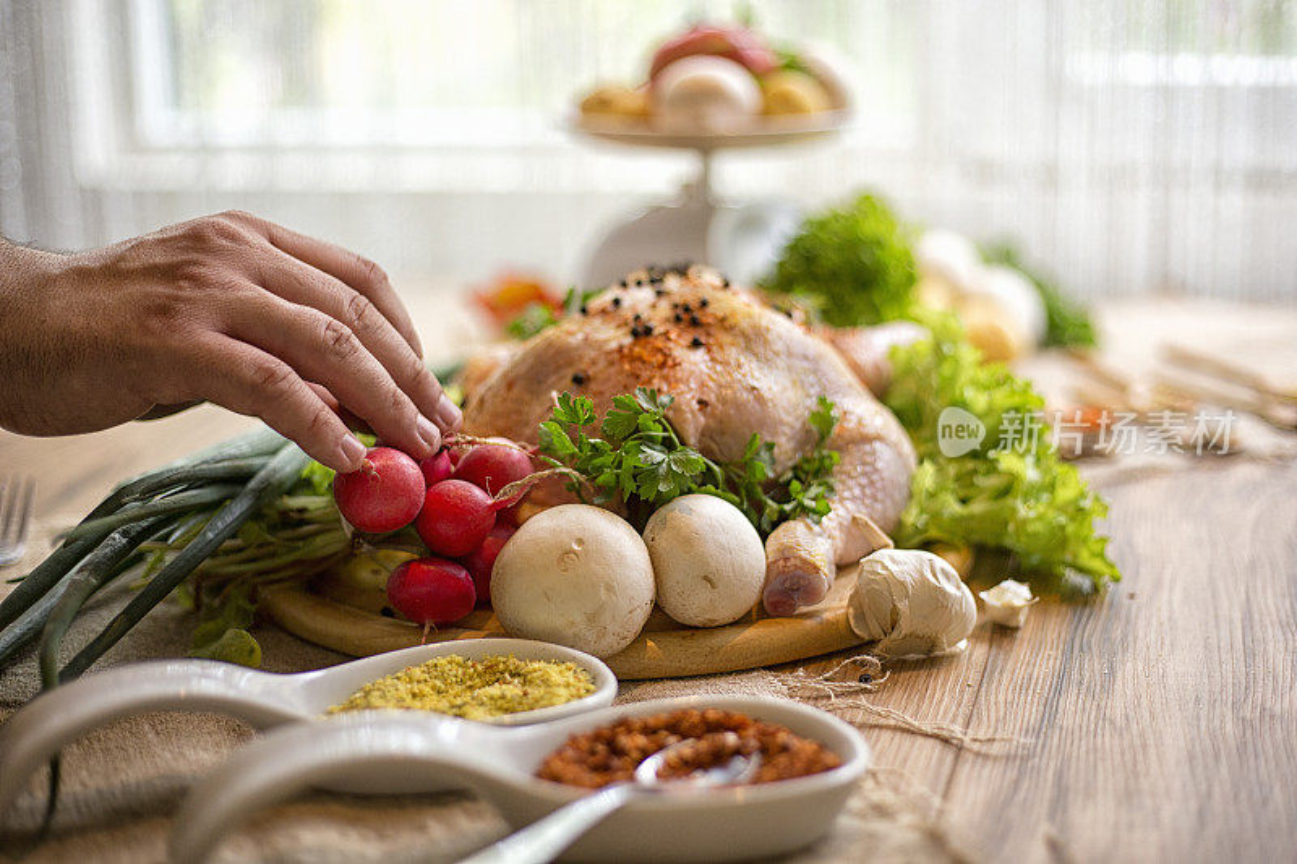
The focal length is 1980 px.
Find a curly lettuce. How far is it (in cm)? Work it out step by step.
Location: (996, 467)
Opposite edges: (898, 347), (1096, 587)
Apparent span = sqrt((1096 - 898)^2 + (587 - 347)^2) = 311 px
Physical span: about 15.5 cm
Depth = focal length * physical span / apparent span = 1980 * 15.5 / 311 = 98.7 cm
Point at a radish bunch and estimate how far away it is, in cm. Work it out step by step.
Location: (438, 521)
Opposite edges: (438, 451), (441, 623)
Apparent span = sqrt((441 - 438)^2 + (623 - 451)^2) = 172 px
Physical span: about 7.6 cm
Depth = focal length * physical span / apparent span = 1980 * 7.6 / 172 = 87.5 cm
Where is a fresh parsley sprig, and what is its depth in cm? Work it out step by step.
Location: (680, 469)
Opposite edges: (540, 436), (832, 485)
Apparent span = sqrt((832 - 540)^2 + (485 - 436)^2) = 296 px
Physical span: about 13.3 cm
Depth = focal length * physical span / apparent span = 1980 * 13.3 / 296 = 89.0 cm
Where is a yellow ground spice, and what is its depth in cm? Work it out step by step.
Location: (475, 688)
Opposite edges: (329, 710), (592, 681)
Apparent span = sqrt((592 - 329)^2 + (710 - 681)^2) = 265 px
Physical span: about 10.3 cm
Depth = focal length * physical span / apparent span = 1980 * 10.3 / 265 = 77.0 cm
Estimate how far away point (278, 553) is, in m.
0.911
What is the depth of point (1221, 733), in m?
0.792
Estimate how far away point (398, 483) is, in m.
0.858
